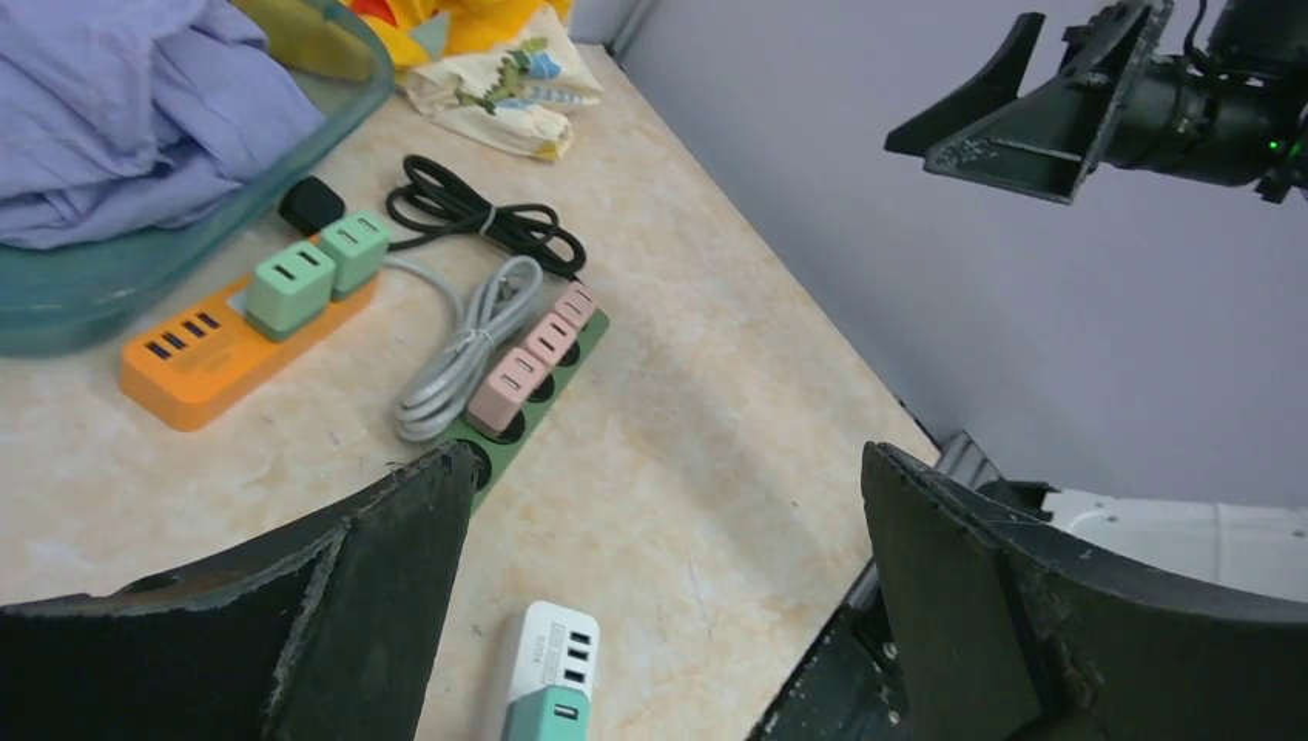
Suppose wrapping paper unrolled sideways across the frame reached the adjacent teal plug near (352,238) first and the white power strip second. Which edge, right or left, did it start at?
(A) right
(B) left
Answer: B
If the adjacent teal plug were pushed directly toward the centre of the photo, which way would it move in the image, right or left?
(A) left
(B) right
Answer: B
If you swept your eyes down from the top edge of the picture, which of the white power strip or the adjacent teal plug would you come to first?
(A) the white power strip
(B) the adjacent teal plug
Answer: B
